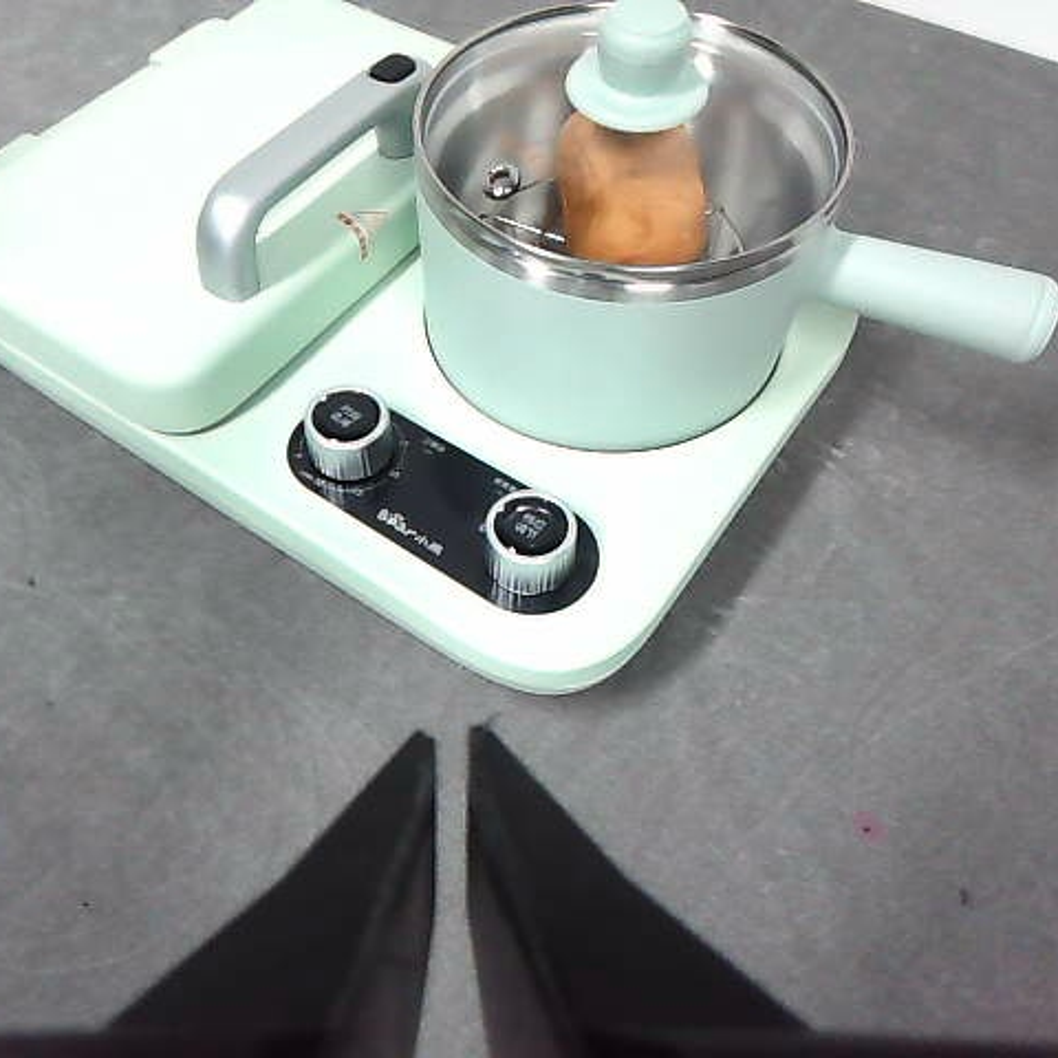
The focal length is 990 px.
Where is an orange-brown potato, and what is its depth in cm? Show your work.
Location: (633, 186)
Edge pixels: (560, 189), (704, 189)
Span in the image = 704 - 560 = 144 px
True span ≈ 5.2 cm
Distance from the camera = focal length × true span / span in the image = 990 × 5.2 / 144 = 35.8 cm
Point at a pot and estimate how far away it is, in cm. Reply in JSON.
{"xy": [589, 353], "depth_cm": 34.8}
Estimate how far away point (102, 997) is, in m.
0.334
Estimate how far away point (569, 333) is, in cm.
34.3
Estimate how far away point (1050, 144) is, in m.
0.578
